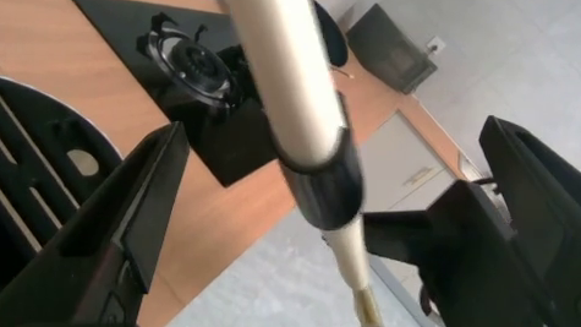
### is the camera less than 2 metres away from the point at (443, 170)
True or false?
True.

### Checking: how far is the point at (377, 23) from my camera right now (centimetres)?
I'd estimate 174 centimetres.

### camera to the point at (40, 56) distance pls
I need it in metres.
It's about 0.55 metres away.

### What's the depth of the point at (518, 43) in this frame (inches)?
Around 66 inches.

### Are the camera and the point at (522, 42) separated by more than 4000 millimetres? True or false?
False.

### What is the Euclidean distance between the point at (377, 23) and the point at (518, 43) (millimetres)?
About 620 millimetres, straight-line.

